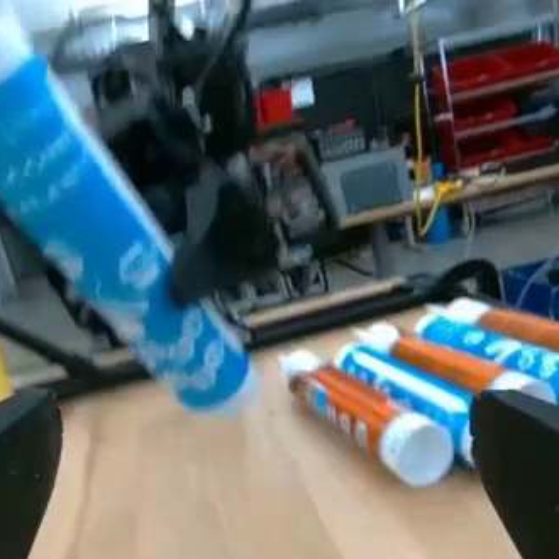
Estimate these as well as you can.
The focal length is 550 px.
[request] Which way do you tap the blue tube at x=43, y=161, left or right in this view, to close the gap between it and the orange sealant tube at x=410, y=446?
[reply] right
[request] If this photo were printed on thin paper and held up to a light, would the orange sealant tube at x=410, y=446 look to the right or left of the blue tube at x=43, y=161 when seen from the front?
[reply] right
